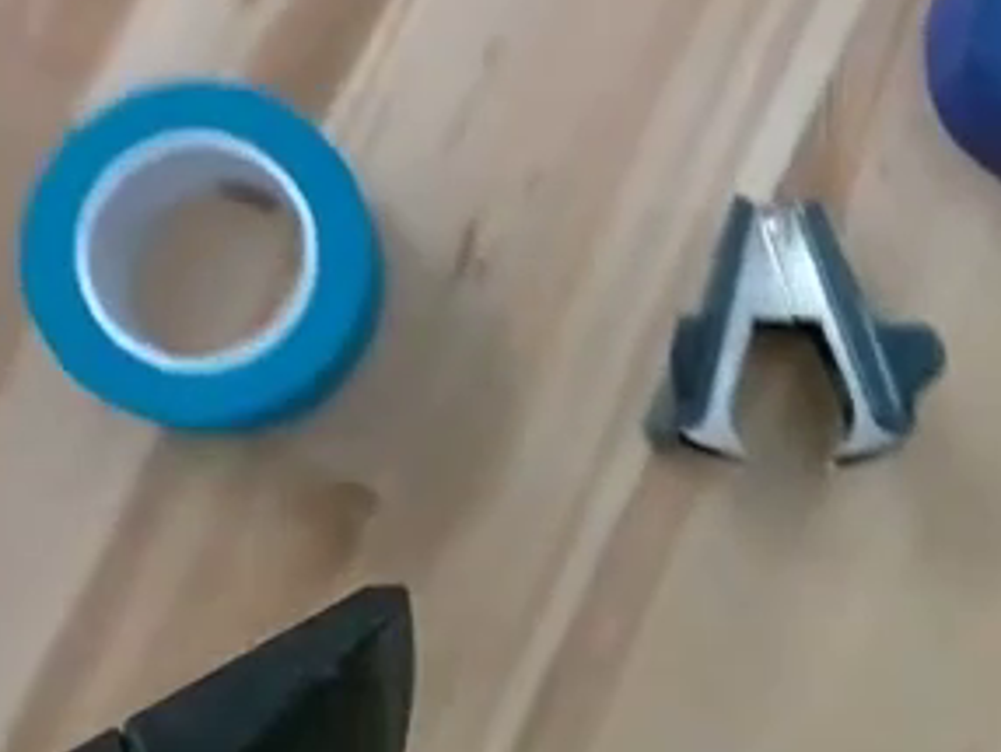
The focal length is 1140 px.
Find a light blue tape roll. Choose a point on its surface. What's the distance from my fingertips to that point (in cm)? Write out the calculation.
Where the fingertips would meet: at (736, 649), depth ≈ 11.0 cm
Light blue tape roll: at (197, 138), depth ≈ 20.2 cm
Ahead = object depth - fingertip depth = 20.2 - 11.0 = 9.2 cm
Right of the fingertips ≈ -8.7 cm
Down from the fingertips ≈ -7.5 cm
Total distance = sqrt(ahead^2 + right^2 + down^2) = sqrt(9.2^2 + (-8.7)^2 + (-7.5)^2) = 14.7 cm
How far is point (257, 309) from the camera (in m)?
0.23
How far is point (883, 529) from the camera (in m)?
0.23
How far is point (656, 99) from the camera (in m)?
0.24
